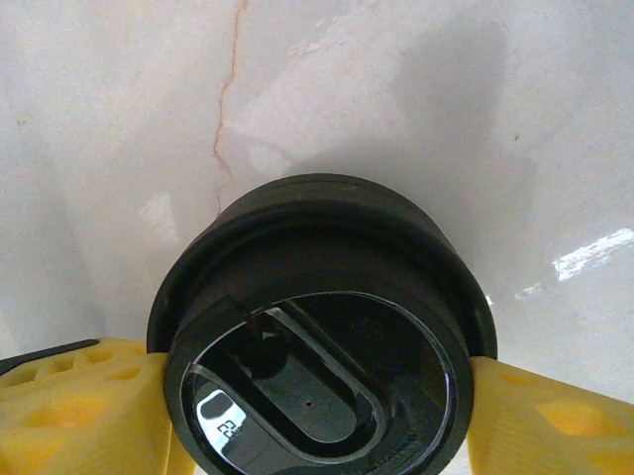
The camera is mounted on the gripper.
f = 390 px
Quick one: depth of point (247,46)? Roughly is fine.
Roughly 5 inches

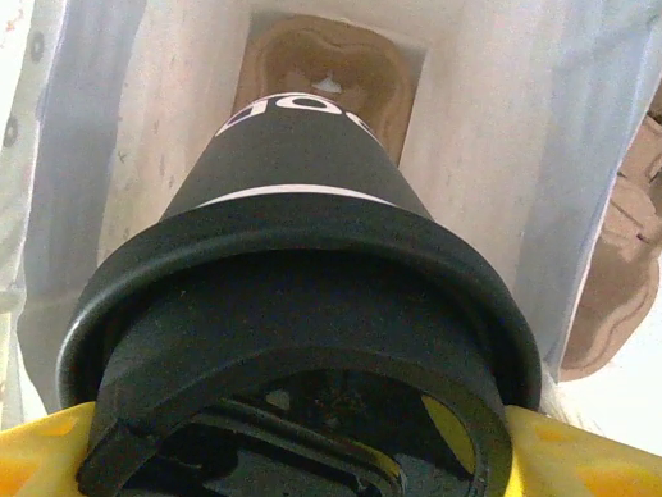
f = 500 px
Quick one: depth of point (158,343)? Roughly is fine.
Roughly 3 inches

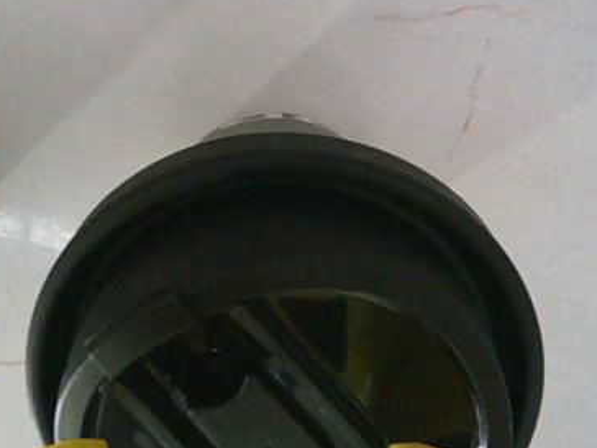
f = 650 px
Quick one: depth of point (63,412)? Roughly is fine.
Roughly 3 inches

